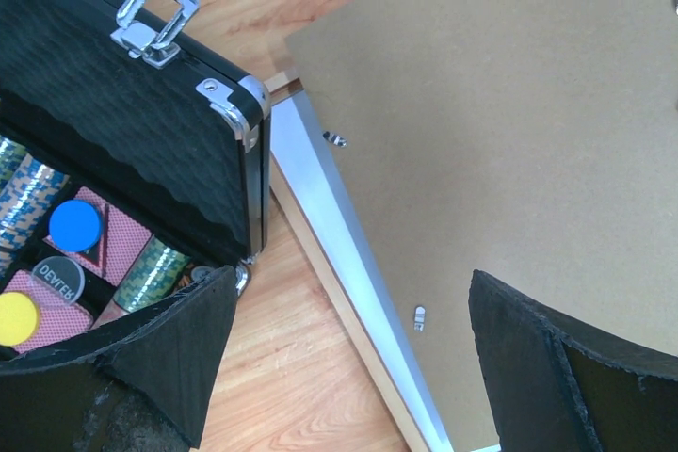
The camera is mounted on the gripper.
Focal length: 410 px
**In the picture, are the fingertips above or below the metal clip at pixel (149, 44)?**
below

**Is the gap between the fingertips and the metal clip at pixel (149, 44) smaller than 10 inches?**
yes

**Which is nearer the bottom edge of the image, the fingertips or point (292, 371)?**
point (292, 371)

